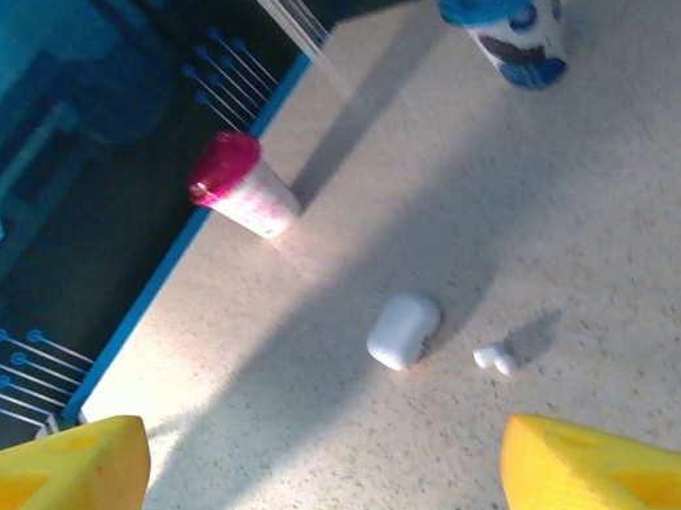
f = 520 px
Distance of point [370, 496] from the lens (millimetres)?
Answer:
Maybe 350 millimetres.
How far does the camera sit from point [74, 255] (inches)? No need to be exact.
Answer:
I'd estimate 28 inches.
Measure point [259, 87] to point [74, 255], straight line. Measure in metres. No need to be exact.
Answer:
About 0.40 metres apart.
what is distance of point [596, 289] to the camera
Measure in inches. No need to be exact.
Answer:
I'd estimate 13 inches.
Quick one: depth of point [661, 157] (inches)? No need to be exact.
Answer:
Roughly 14 inches.
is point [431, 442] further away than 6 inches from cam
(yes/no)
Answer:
yes
